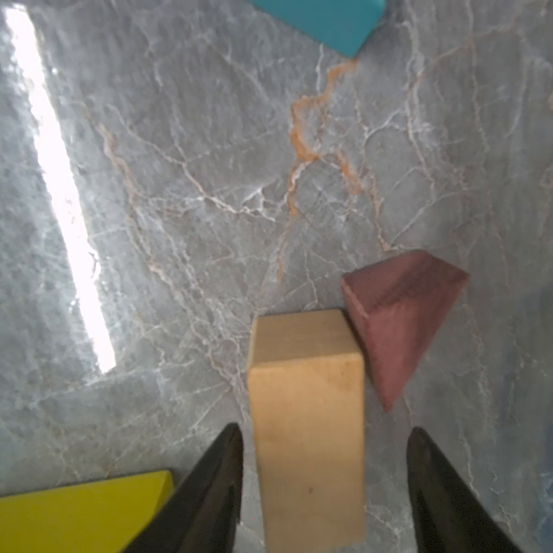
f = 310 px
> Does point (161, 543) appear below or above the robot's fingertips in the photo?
below
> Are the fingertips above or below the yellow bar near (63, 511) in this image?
above
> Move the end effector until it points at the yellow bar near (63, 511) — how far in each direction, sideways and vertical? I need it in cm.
left by 8.1 / down by 1.8
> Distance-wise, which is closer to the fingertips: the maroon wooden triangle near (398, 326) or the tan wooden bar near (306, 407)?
tan wooden bar
